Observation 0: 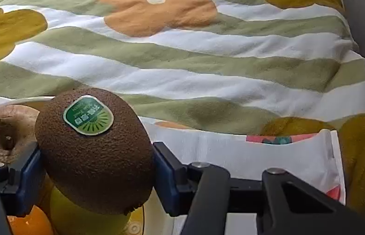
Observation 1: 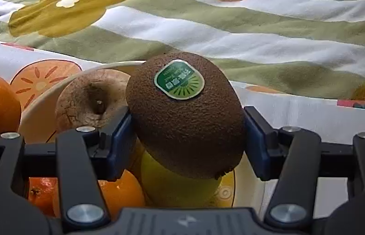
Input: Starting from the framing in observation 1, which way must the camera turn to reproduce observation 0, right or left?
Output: Right
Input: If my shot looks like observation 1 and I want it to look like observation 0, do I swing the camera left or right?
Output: Right
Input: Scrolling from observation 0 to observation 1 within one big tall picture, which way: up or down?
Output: Down
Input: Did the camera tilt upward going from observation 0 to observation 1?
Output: No
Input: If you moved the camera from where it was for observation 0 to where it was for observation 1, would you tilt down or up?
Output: Down
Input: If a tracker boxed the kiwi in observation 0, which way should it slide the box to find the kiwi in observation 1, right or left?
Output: Right
